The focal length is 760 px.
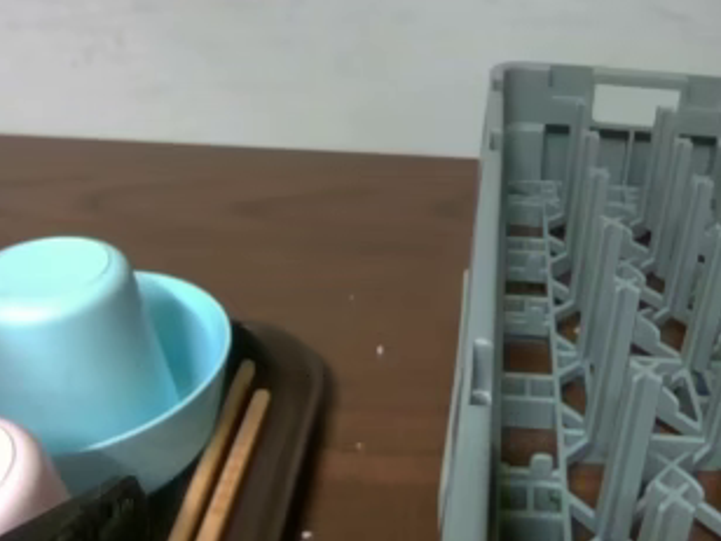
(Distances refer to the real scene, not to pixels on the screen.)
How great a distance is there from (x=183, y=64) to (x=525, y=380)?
391mm

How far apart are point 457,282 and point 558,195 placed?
104 millimetres

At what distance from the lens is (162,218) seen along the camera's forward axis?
1.736ft

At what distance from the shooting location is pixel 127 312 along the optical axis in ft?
0.98

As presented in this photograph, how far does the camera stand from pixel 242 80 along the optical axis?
60.5cm

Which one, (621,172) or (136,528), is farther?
(621,172)

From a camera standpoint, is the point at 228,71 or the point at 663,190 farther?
the point at 228,71

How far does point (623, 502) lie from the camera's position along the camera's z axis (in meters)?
0.26

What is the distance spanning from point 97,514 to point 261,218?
443 mm

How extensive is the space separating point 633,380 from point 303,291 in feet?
0.81

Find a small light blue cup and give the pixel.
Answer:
(55,338)

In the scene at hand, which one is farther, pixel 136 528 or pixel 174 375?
pixel 174 375

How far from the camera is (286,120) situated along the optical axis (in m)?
0.62

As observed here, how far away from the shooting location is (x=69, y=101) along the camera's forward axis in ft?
2.07

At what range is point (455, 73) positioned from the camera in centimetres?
57.9

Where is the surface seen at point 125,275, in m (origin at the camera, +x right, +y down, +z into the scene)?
(-0.084, 0.002, 0.301)

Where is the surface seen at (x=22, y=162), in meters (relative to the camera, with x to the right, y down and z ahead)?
(-0.241, -0.079, 0.606)

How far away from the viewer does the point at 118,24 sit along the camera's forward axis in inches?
23.44
